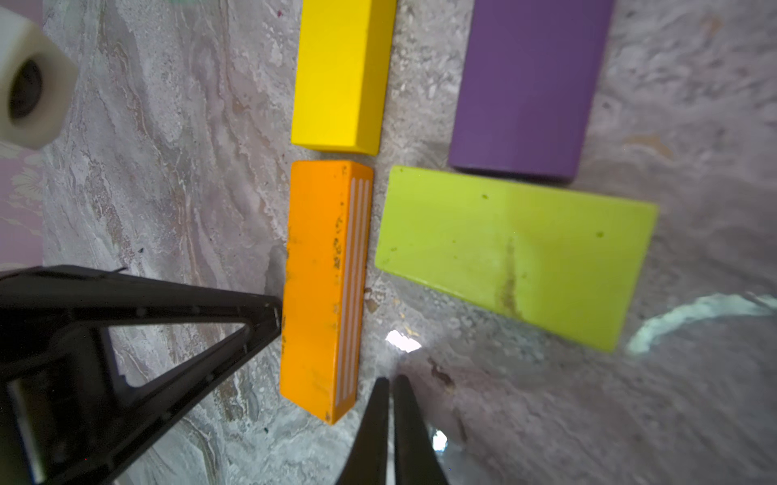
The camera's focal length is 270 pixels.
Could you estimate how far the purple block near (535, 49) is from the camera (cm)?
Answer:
About 6.0 cm.
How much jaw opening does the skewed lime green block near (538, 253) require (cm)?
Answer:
About 2.9 cm.
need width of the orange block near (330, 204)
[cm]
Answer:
About 3.1 cm.
